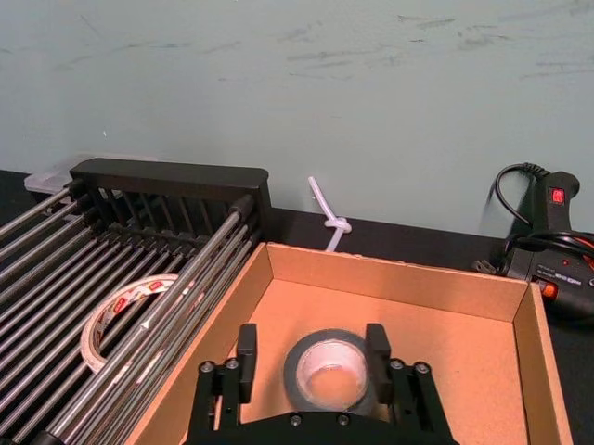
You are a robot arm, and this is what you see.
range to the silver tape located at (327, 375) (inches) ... 10
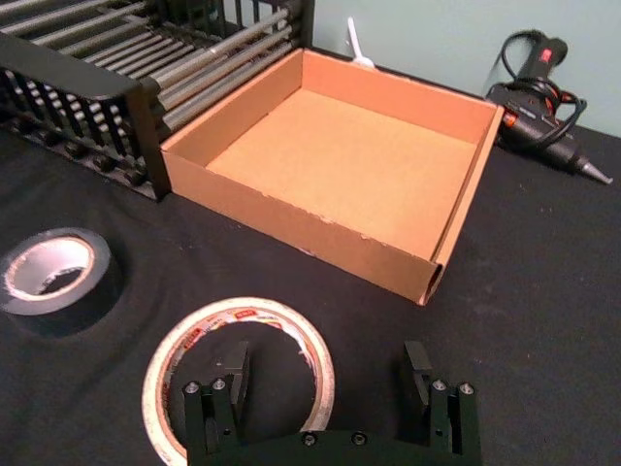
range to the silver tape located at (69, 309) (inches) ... 8
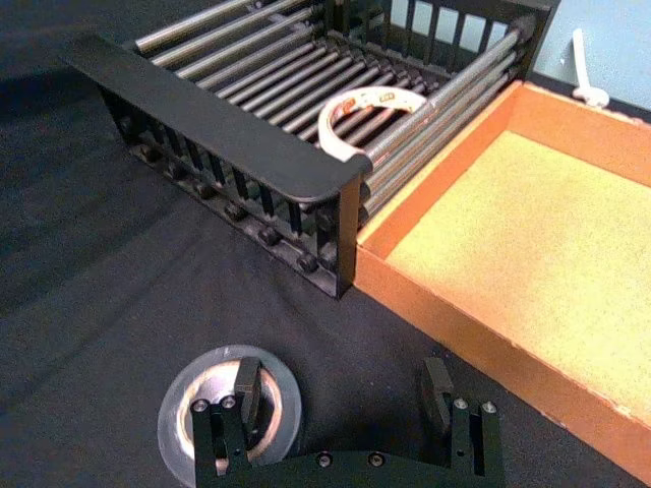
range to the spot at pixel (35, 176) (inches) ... 12
